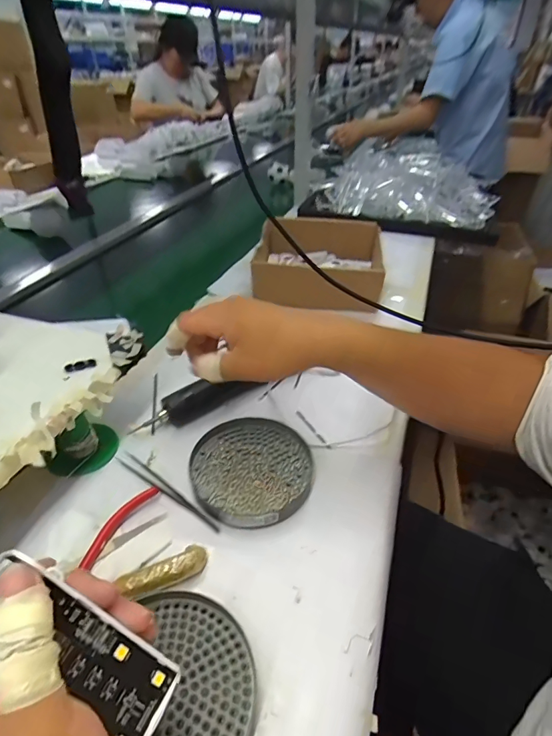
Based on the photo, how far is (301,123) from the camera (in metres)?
0.94

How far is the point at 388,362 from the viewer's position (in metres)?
0.36

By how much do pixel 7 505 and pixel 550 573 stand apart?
115.9 centimetres

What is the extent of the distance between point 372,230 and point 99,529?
63.6 centimetres

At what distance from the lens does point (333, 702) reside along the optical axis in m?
0.27

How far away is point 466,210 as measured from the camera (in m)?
1.00

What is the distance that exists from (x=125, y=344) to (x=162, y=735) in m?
0.30

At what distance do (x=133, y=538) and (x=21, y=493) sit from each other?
0.13 metres

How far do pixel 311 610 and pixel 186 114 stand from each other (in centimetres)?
236.4

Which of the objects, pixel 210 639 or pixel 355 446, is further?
pixel 355 446

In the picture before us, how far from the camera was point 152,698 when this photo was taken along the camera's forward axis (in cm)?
20.5

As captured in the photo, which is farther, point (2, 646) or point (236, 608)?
point (236, 608)

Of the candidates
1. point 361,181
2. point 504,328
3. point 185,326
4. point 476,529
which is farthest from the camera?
point 504,328

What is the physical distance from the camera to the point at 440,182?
108.5 centimetres

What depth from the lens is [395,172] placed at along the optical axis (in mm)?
998

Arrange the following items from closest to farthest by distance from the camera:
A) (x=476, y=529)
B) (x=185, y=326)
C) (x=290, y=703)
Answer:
1. (x=290, y=703)
2. (x=185, y=326)
3. (x=476, y=529)

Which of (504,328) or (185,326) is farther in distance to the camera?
(504,328)

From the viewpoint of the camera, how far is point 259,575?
330mm

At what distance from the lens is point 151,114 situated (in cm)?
200.3

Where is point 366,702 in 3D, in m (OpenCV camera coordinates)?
(0.058, 0.215, 0.273)

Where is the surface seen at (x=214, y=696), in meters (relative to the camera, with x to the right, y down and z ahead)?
(-0.038, 0.202, 0.261)

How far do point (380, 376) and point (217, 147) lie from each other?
1.94m

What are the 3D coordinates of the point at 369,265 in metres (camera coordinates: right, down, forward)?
(0.170, -0.186, 0.769)
